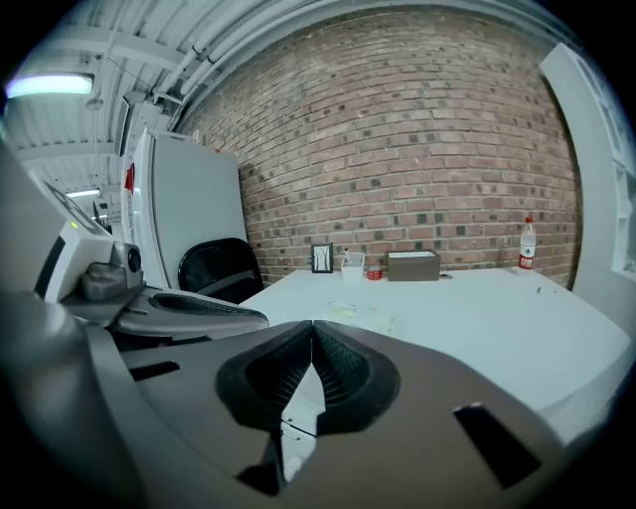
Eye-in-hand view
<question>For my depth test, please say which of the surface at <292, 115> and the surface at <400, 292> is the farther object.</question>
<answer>surface at <292, 115></answer>
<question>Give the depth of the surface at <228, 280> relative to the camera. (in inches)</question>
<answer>27.4</answer>
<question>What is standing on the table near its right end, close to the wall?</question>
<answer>A bottle with a red cap</answer>
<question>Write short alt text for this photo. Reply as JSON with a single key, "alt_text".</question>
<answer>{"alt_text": "Wide-angle view past a robot gripper toward a white table with a few small items, set against a wall."}</answer>
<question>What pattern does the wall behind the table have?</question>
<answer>It has rows of reddish-brown bricks with scattered darker ones and pale mortar lines.</answer>
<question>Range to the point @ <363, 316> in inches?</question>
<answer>10.9</answer>
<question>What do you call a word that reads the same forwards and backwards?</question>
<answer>A palindrome</answer>
